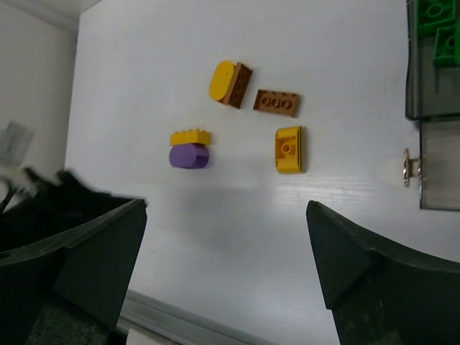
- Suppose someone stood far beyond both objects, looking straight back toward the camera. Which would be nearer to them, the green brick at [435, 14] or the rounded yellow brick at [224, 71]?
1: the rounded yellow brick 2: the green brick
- 1
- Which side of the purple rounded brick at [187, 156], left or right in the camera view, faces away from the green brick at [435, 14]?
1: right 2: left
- 2
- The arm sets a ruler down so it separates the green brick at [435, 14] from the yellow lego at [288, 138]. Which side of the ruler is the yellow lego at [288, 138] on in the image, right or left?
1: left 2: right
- 1
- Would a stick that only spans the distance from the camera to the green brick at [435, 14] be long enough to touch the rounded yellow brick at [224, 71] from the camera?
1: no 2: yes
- 1
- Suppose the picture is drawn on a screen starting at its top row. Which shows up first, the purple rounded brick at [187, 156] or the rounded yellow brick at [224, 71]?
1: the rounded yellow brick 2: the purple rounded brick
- 1
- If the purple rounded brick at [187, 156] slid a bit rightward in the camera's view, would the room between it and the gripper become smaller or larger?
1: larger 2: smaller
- 2
